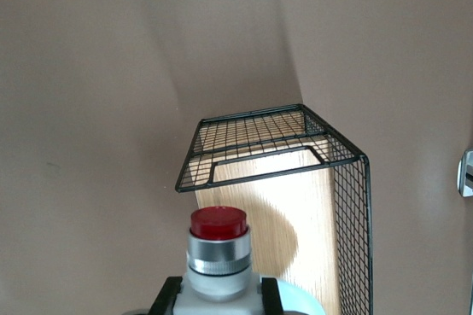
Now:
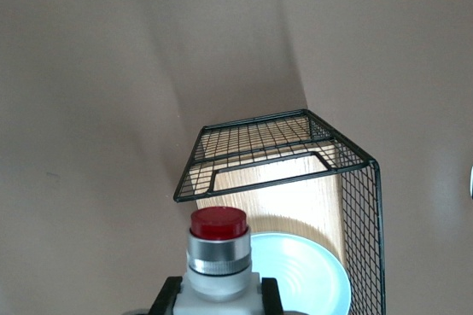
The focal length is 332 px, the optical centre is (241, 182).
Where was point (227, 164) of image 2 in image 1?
[225, 156]
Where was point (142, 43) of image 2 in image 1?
[142, 37]
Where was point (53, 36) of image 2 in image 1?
[54, 28]
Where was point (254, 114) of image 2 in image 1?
[250, 108]
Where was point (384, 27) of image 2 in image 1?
[378, 25]
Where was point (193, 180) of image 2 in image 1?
[193, 172]
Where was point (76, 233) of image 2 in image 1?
[75, 222]
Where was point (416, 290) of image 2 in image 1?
[404, 280]
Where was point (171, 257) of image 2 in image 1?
[168, 246]
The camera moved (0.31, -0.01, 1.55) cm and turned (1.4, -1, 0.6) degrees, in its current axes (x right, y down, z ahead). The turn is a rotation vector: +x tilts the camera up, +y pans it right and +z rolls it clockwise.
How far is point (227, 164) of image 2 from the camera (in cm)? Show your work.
In image 1: (225, 156)
Lens distortion: small
With the camera's turn undone = (225, 156) rotated by (-1.4, 1, -0.6) degrees = (231, 164)
Disparity in x = 231 - 227 = 4 px, too small to triangulate
Depth by eye ~ 31.2 cm
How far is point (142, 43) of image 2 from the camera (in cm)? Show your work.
In image 1: (142, 37)
Lens distortion: small
With the camera's turn undone = (142, 37) rotated by (-1.4, 1, -0.6) degrees = (148, 48)
Disparity in x = 148 - 142 = 6 px, too small to triangulate
Depth by eye ~ 44.1 cm
